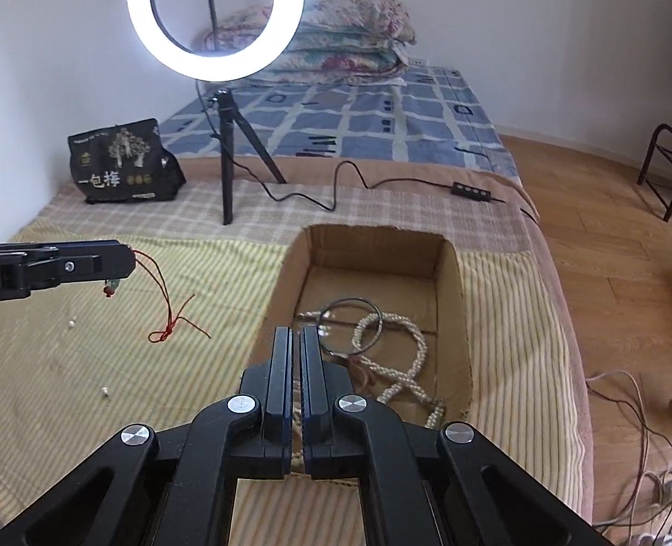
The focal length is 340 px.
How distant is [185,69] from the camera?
0.389 metres

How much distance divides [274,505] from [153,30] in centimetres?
58.1

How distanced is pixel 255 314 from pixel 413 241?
194 millimetres

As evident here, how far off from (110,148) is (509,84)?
1.652 m

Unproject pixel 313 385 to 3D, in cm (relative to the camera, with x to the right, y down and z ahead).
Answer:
(-0.6, 3.1, 9.1)

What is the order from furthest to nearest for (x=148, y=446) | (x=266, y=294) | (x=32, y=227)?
(x=32, y=227)
(x=266, y=294)
(x=148, y=446)

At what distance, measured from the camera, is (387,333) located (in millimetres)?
350

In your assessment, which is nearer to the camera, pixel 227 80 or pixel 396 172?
pixel 227 80

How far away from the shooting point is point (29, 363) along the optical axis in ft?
1.000

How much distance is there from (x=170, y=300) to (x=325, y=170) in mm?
354

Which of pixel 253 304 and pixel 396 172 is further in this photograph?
pixel 396 172

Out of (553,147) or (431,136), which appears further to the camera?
(553,147)

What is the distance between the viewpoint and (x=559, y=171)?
4.162 feet

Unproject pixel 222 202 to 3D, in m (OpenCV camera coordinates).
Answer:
(-0.188, -0.116, 0.542)

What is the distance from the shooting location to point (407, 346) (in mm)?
339

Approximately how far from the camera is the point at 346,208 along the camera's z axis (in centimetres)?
51.5

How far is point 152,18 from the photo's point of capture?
32.8 centimetres

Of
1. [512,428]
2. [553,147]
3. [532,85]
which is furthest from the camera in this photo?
[553,147]

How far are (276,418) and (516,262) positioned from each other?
0.421m

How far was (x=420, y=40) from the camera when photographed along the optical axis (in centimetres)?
127.3

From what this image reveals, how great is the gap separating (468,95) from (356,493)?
1.176 m

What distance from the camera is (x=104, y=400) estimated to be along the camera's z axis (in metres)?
0.288

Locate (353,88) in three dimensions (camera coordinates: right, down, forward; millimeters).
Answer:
(71, -609, 1029)
